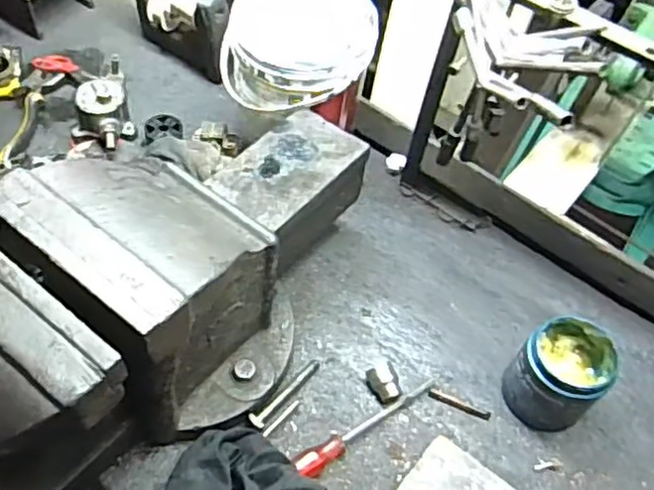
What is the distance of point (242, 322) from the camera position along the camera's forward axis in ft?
2.243

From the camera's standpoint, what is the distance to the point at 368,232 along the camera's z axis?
0.917 m

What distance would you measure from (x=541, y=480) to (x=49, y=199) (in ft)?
1.885

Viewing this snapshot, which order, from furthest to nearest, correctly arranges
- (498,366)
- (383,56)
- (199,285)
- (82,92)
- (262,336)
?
1. (383,56)
2. (82,92)
3. (498,366)
4. (262,336)
5. (199,285)

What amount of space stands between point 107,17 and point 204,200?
24.48 inches

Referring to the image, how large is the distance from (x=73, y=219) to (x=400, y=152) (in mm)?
551

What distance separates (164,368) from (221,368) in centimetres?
14.0

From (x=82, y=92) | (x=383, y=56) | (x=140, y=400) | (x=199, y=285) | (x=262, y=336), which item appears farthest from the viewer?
(x=383, y=56)

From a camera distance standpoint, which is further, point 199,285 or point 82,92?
point 82,92

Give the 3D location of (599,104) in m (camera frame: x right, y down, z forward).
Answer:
(0.454, -0.232, 1.173)

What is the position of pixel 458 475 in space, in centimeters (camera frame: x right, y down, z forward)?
(13.5, 23.9, 68.0)

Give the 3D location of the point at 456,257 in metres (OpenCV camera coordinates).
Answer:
(0.170, 0.019, 0.905)

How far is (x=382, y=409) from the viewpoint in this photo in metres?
0.736

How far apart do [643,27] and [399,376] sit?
64.4 centimetres

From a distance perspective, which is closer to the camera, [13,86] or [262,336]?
[262,336]

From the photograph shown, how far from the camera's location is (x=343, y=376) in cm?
76.3

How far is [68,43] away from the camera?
3.482ft

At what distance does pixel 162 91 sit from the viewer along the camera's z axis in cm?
102.7

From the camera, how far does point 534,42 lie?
2.192 ft

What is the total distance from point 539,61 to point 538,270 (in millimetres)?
362

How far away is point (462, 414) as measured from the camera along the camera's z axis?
0.755 meters

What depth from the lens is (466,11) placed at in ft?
2.164

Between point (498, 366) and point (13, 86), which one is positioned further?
point (13, 86)
